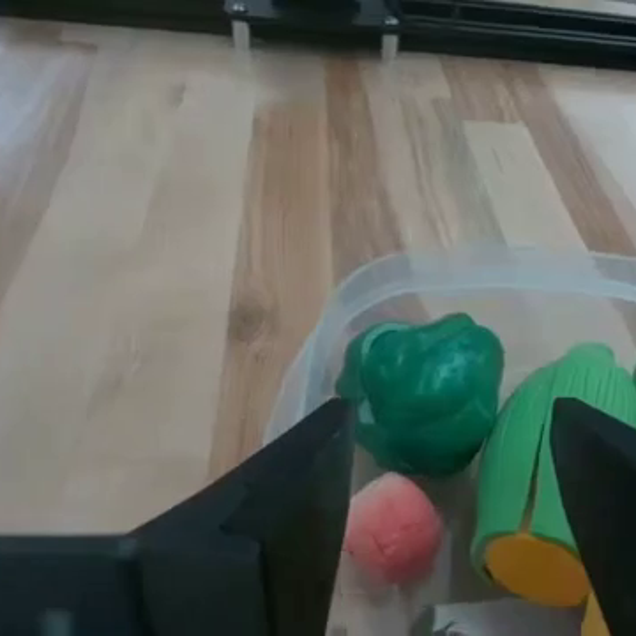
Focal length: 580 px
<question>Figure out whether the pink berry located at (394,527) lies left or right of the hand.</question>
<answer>left</answer>
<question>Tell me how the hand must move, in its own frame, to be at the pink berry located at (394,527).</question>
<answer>left 12 mm, down 49 mm, forward 28 mm</answer>
